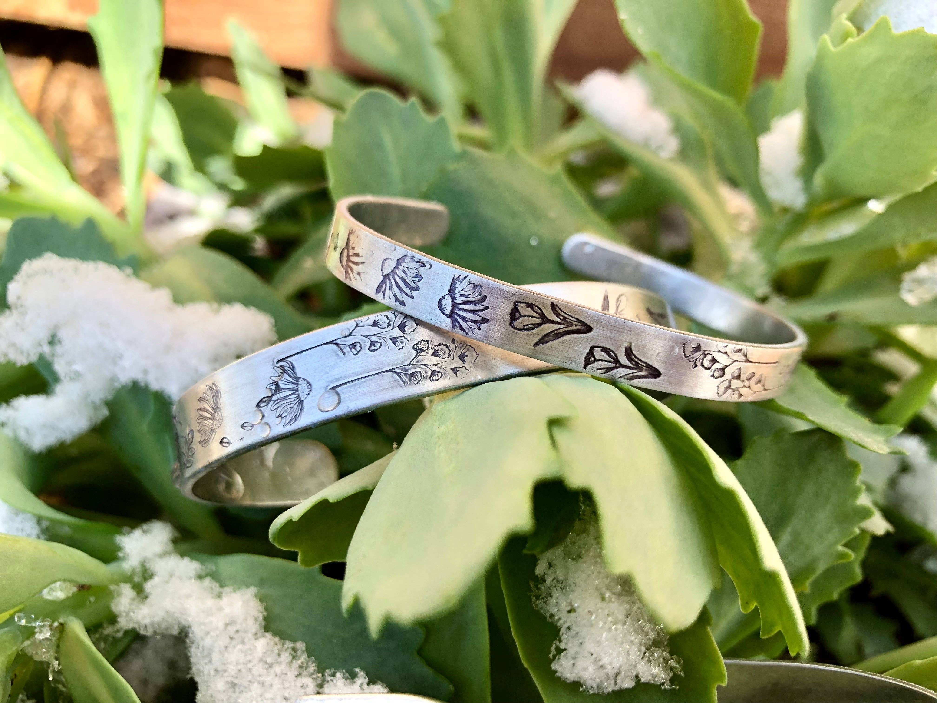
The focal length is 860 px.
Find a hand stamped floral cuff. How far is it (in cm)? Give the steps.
Position in the image: (360, 382)
Endpoints: (180, 453), (656, 295)
Size in the image = sqrt((656 - 180)**2 + (453 - 295)**2) = 502 px
Real size ~ 6.4 cm
Depth = focal length * real size / size in the image = 860 * 6.4 / 502 = 11.0 cm
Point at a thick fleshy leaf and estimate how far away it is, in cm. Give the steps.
Position in the image: (731, 524)
Endpoints: (624, 385), (804, 650)
Size in the image = sqrt((804 - 624)**2 + (650 - 385)**2) = 320 px
Real size ~ 3.4 cm
Depth = focal length * real size / size in the image = 860 * 3.4 / 320 = 9.1 cm
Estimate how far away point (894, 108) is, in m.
0.111
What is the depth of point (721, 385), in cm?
11.4
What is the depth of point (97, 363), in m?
0.121
